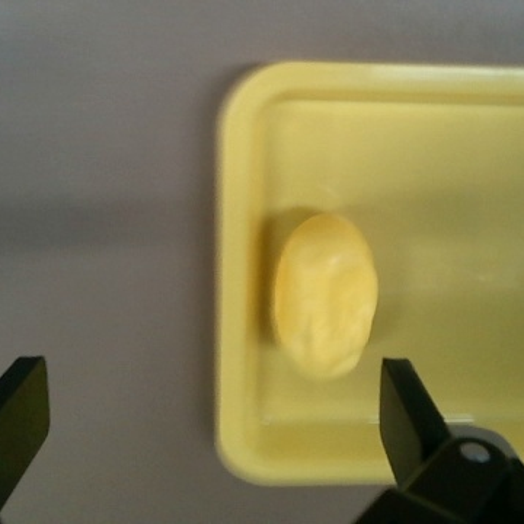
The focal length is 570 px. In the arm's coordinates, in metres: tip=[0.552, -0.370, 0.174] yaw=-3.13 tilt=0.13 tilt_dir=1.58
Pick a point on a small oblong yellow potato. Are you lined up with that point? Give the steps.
Small oblong yellow potato: pixel (325, 291)
Going straight down, the gripper lands at: (231, 229)
Offset right in the image ≈ 0.051 m
Offset up in the image ≈ -0.030 m
Image right, in the arm's axes = (cos(yaw), sin(yaw)) = (cos(-3.13), sin(-3.13)) = (-1.000, -0.012)
Image up, in the arm's axes = (-sin(yaw), cos(yaw)) = (0.012, -1.000)
Move = offset right × image right + offset up × image up = 0.051 × (-1.000, -0.012) + (-0.030) × (0.012, -1.000) = (-0.051, 0.029) m
New position = tip + move = (0.552, -0.370) + (-0.051, 0.029) = (0.501, -0.341) m
Distance to move = √((-0.051)² + 0.029²) = 0.059 m
Lined up (within 0.02 m)? 0.059 ≥ 0.02, so no
